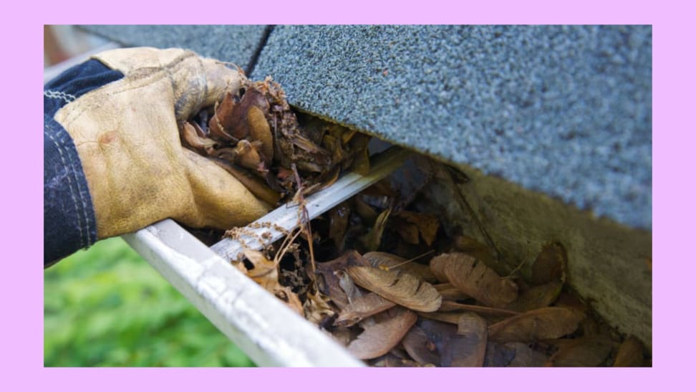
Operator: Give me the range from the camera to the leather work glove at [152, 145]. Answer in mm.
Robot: approx. 410 mm
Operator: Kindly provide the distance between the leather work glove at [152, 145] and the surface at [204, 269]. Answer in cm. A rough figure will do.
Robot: approx. 9 cm
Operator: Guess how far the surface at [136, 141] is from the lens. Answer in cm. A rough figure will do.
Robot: approx. 40 cm
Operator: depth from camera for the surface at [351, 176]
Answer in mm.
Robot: approx. 448 mm
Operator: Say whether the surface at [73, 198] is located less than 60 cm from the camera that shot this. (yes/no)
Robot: yes
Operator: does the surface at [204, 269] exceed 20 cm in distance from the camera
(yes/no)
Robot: yes
